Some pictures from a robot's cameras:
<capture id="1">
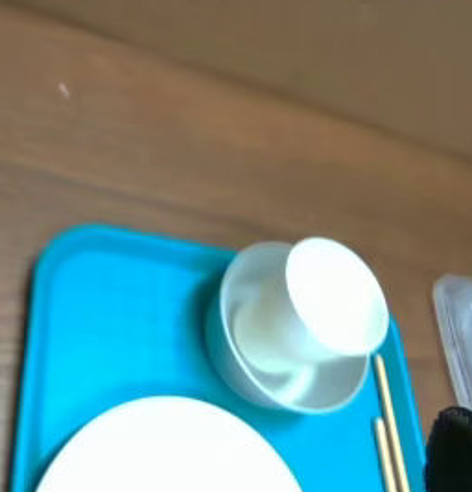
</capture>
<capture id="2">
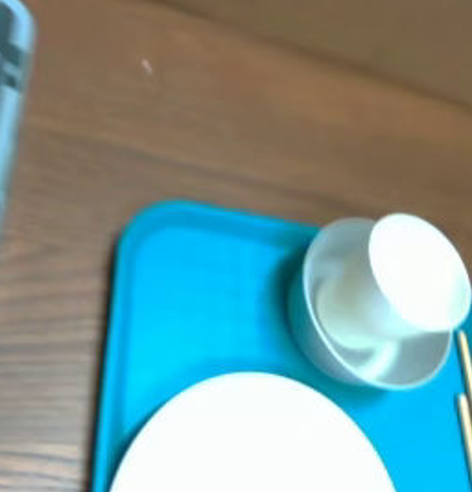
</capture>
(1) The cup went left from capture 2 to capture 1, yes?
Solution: Yes.
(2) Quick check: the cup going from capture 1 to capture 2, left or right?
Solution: Right.
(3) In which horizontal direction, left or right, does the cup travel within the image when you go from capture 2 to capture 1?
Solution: Left.
